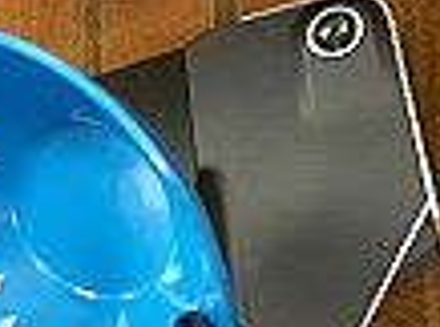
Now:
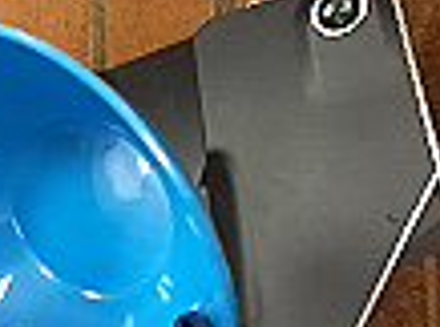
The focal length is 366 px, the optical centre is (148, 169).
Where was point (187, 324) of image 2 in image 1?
on the gripper
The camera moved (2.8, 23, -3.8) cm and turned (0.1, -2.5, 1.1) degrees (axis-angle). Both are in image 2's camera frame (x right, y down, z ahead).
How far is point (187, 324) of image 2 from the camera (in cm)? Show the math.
Match in image 1: it moves with the camera, so can't triangulate
Depth ≈ 11.5 cm
